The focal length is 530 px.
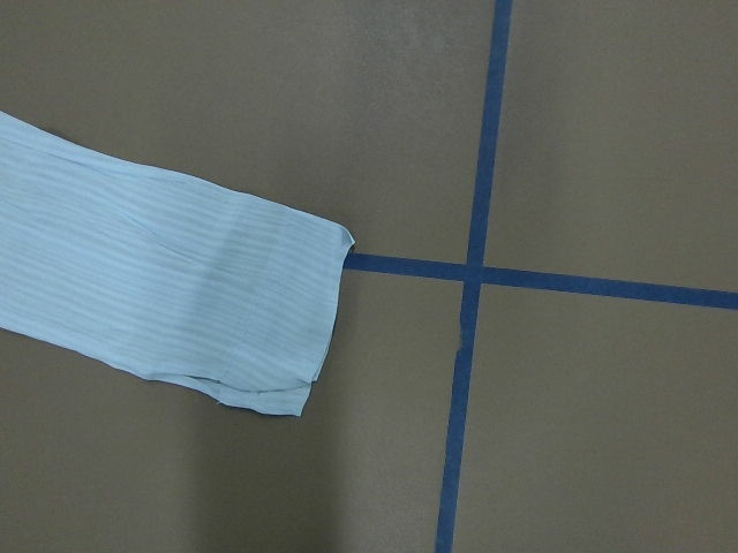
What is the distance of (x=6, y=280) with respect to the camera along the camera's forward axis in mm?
316

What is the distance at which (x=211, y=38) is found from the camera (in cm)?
31.7

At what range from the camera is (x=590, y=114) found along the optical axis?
31.3 cm

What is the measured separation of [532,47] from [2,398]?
378mm

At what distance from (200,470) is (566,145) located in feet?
0.950

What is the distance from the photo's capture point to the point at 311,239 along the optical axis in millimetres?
309

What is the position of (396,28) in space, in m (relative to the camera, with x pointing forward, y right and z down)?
(0.315, 0.015, -0.146)

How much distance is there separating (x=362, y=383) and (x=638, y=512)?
0.584 feet

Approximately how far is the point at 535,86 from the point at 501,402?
0.187 m

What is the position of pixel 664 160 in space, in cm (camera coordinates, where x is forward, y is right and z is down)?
(31.2, 17.2, -6.7)

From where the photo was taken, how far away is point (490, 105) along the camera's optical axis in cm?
31.4

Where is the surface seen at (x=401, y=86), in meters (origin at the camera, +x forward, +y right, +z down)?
(0.315, 0.019, -0.111)

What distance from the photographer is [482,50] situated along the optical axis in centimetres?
31.4

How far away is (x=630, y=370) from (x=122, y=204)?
0.314m

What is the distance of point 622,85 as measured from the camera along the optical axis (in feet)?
1.025

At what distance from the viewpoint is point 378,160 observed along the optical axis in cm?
31.5

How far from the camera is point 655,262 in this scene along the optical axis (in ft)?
1.023

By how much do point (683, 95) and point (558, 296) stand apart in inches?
5.48
